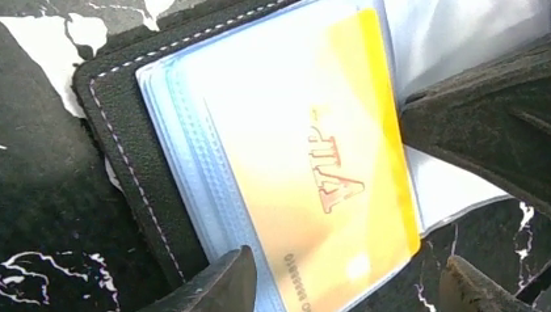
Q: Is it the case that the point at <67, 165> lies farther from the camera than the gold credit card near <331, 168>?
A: no
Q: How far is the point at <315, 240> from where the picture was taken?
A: 16.5cm
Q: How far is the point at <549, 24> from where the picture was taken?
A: 18.5cm
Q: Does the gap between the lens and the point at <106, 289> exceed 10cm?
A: yes
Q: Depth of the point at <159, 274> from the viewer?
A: 15.6cm
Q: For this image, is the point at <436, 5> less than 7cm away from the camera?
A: no
